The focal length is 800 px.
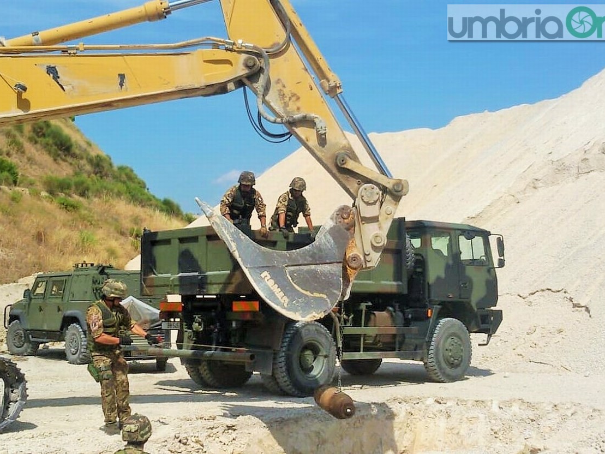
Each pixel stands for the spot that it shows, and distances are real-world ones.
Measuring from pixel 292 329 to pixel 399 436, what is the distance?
196 centimetres

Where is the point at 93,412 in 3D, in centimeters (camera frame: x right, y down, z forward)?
(-239, 211, 910)

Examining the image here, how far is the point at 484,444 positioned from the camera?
9952 millimetres

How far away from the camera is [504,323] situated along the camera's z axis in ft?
55.2

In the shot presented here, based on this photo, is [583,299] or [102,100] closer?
[102,100]

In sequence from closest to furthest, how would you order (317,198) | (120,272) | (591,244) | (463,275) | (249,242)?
(249,242)
(463,275)
(120,272)
(591,244)
(317,198)

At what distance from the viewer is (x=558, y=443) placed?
31.7 ft

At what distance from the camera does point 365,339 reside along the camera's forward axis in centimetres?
1200

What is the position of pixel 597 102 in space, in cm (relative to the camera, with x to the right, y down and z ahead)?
(1067, -449, 2908)

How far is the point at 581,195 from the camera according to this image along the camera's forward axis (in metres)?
22.2

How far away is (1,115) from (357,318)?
5845 mm

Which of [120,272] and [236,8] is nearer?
[236,8]

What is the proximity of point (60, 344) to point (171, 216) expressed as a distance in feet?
79.4

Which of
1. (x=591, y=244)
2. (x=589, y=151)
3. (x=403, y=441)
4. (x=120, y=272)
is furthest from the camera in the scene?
(x=589, y=151)

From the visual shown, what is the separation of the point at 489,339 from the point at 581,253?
6.09 metres

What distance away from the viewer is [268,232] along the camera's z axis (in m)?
9.90

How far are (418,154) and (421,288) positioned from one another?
1247 inches

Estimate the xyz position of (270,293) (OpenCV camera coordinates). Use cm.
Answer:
(-32, 66, 792)

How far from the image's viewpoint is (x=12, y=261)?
89.3ft

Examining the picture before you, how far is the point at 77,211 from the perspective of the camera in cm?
3462

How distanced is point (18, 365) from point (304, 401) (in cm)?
711

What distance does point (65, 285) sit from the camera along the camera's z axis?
15970mm

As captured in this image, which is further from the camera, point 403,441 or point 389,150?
point 389,150
